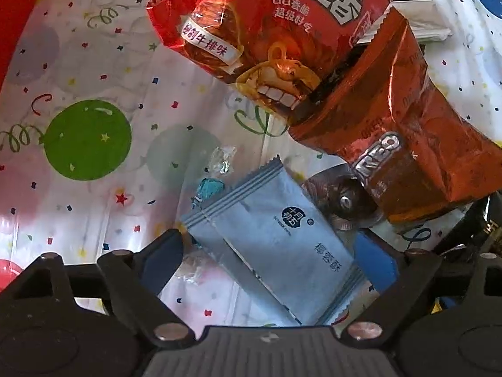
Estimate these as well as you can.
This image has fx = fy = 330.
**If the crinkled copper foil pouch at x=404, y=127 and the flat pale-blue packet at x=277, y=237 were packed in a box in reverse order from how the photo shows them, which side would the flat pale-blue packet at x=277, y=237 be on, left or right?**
right

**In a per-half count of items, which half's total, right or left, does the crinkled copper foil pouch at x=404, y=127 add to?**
right

